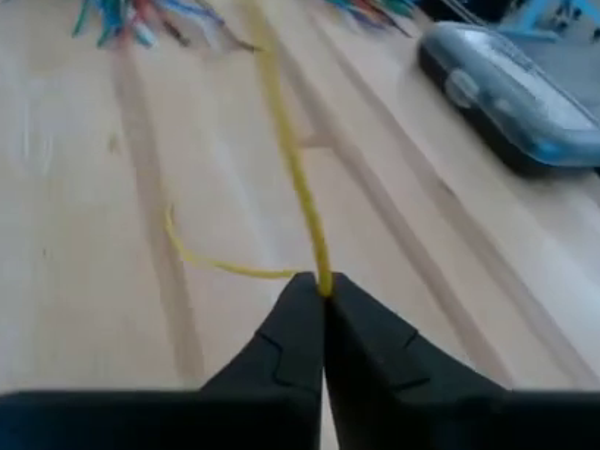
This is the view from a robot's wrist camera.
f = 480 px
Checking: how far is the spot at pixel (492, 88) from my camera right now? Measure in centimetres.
32.9 cm.
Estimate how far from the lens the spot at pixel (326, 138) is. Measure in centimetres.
28.3 cm.
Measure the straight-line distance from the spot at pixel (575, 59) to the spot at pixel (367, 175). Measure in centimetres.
334.2 cm.
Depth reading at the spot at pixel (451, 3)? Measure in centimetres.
46.2 cm.
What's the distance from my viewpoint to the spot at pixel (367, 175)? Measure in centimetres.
27.0 cm.
